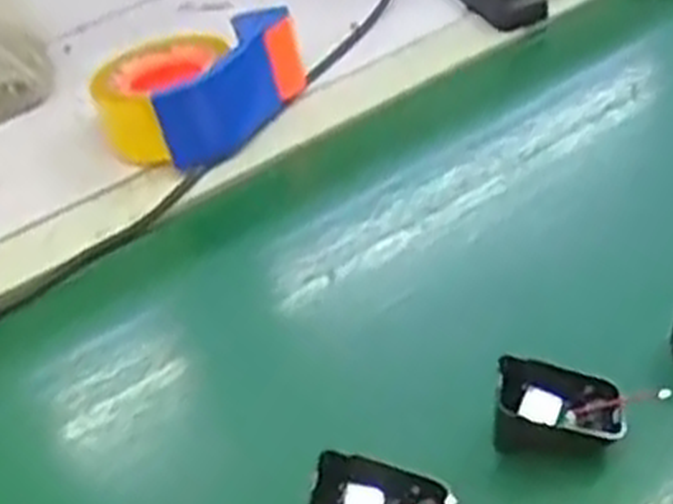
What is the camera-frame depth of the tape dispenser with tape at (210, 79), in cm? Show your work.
Opposite edges: (103, 129), (303, 64)
True size parallel to the image plane ≈ 15.6 cm
Apparent size = √((303 − 103)² + (129 − 64)²) = 210 px
Focal length ≈ 1050 px
Distance = focal length × true size ÷ apparent size = 1050 × 15.6 ÷ 210 = 78.0 cm
